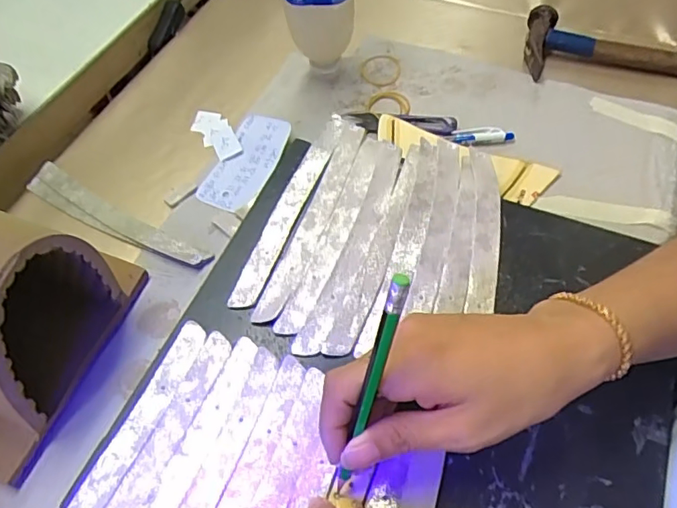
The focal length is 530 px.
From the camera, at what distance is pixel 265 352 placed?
0.339 m

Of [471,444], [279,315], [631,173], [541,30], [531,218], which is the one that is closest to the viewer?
[471,444]

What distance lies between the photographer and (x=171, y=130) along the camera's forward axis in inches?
20.12

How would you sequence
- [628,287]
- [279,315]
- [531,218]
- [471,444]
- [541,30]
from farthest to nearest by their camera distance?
[541,30] → [531,218] → [279,315] → [628,287] → [471,444]

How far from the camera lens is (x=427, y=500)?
0.944 ft

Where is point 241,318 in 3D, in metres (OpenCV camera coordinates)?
(-0.064, 0.042, 0.353)

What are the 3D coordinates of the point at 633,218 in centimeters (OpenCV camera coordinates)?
(24.5, -2.9, 44.1)

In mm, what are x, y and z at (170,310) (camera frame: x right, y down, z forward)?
(-128, 43, 405)

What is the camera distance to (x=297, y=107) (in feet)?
1.704

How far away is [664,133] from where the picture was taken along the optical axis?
0.487 meters

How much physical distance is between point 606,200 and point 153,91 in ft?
1.439

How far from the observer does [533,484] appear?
11.63 inches

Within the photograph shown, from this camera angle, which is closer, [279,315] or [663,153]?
[279,315]

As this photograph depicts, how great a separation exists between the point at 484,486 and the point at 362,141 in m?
0.271

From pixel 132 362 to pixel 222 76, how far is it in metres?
0.308

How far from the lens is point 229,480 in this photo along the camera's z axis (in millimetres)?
296

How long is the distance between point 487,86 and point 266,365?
369mm

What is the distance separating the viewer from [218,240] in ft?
1.434

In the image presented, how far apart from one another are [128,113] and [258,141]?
0.146 meters

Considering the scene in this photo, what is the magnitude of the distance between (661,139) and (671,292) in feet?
0.859

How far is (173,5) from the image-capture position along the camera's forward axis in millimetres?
583

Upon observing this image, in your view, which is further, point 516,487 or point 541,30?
point 541,30

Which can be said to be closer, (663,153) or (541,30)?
(663,153)
